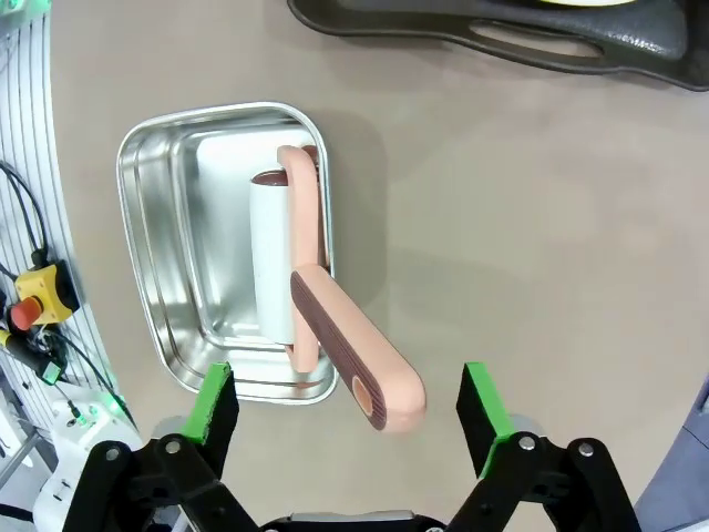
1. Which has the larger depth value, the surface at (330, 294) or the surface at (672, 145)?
The surface at (672, 145).
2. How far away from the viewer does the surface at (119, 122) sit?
Around 9.8 inches.
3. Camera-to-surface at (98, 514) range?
Around 2.5 inches.
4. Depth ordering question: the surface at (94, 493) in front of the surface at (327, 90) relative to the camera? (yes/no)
Yes.
